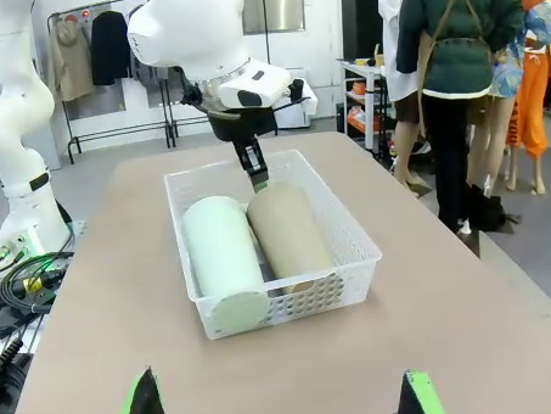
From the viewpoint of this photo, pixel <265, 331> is 18.7 in away.
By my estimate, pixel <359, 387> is 15.3 in from the camera.
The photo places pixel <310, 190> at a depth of 25.6 in.
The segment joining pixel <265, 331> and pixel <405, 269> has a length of 8.1 in.
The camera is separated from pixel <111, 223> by 29.7 in.
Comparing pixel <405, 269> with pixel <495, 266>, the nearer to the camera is pixel <405, 269>.
